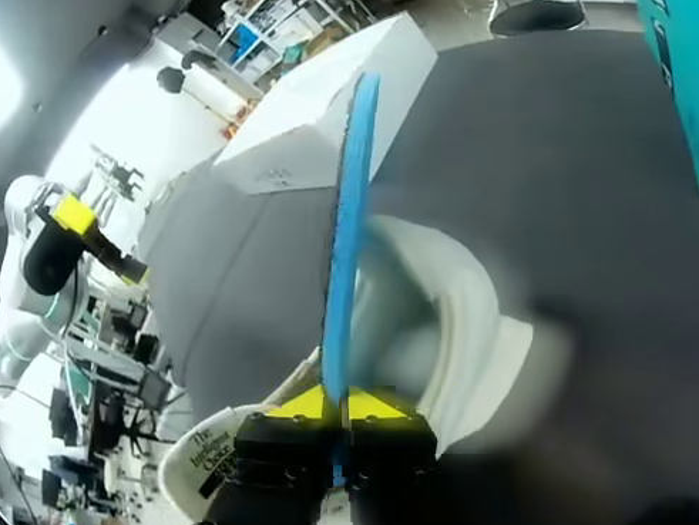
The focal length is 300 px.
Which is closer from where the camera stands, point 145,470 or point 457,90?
point 457,90

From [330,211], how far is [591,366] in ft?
1.037

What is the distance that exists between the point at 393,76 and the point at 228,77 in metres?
4.888

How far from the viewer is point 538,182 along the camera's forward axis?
0.202 m

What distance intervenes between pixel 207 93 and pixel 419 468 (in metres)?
5.208

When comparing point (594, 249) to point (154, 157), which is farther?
point (154, 157)

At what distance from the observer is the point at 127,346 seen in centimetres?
268.8

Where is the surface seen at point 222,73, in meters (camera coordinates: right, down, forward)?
(-1.979, -3.045, 3.794)

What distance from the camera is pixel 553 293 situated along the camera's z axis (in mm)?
162

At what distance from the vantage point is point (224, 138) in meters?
4.306

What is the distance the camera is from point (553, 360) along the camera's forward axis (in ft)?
0.473

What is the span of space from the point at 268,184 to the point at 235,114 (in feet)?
15.401

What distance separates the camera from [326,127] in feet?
0.961

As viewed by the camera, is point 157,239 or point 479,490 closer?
point 479,490

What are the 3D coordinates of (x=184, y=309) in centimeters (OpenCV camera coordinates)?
(-35.8, 9.9, 57.9)

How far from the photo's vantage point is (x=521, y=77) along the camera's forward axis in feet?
0.856

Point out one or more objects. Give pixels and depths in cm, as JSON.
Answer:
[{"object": "insole", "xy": [353, 215], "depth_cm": 9.5}]

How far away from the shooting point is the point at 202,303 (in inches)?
20.24
